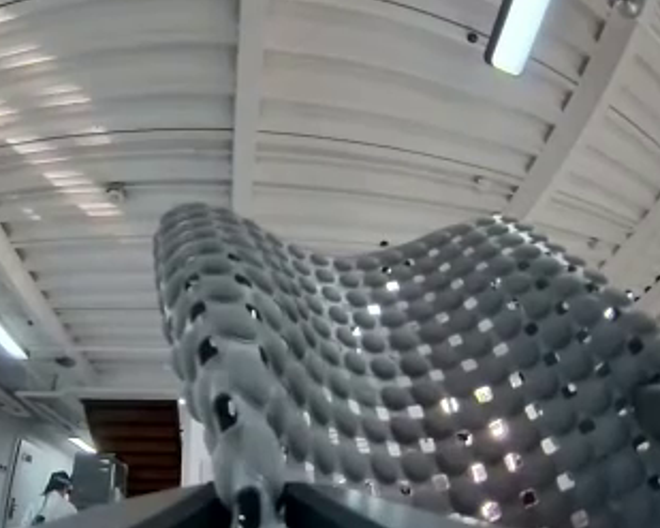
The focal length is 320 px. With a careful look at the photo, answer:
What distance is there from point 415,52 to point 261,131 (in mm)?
852

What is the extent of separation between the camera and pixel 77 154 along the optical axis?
4.535 ft

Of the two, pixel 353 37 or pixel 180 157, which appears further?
pixel 180 157

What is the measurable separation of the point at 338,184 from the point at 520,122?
1177 mm

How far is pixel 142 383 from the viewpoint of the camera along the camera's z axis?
2912mm

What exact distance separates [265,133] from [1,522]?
5.212m

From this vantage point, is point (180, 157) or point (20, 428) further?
point (20, 428)

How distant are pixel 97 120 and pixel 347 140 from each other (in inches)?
50.85

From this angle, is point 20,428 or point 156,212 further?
point 20,428

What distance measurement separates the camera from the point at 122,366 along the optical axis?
9.466ft

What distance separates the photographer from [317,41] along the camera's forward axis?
139.3 cm

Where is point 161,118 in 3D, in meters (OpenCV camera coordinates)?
(-0.791, -0.754, 1.424)

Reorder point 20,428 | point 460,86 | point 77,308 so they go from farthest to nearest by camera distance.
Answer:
point 20,428 → point 77,308 → point 460,86

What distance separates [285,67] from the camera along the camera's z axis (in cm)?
143.8

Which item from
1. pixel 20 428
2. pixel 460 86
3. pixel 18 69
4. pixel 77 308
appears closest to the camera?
pixel 18 69

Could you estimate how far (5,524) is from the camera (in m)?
1.833

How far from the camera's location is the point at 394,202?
6.995 feet

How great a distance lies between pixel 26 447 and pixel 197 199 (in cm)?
441.7

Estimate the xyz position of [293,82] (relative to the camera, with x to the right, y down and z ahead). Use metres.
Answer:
(-0.144, -0.880, 1.498)

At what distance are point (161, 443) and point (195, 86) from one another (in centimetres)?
399.7

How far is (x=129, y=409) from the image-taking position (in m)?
3.143

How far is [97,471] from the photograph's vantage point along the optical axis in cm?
230.6

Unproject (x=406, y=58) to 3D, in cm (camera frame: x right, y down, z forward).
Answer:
(40.2, -100.8, 152.8)
